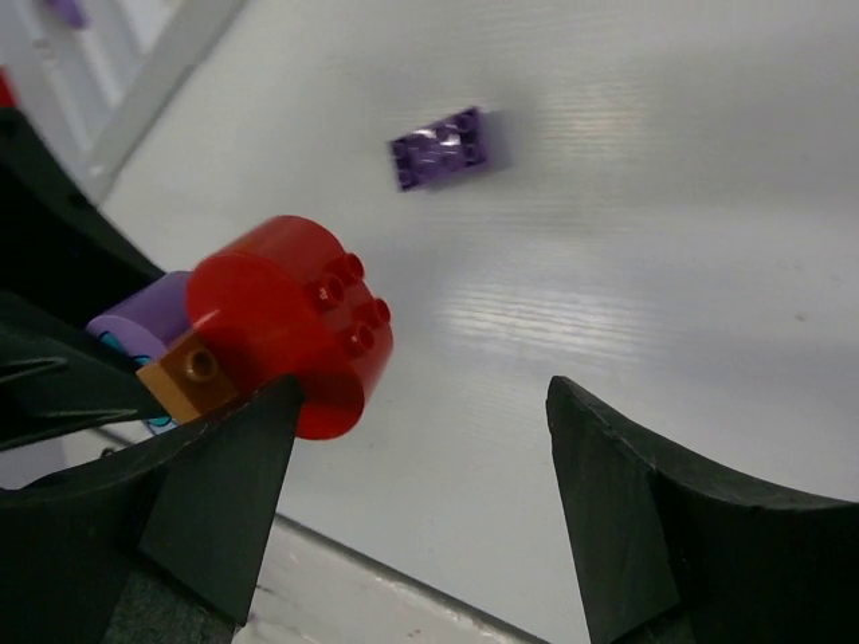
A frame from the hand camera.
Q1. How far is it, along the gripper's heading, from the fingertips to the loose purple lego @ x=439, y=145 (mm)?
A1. Looks like 184 mm.

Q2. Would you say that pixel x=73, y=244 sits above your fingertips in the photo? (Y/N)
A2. Y.

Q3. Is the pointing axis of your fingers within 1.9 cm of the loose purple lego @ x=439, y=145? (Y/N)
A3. N

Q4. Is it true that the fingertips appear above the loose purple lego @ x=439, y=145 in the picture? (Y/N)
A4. N.

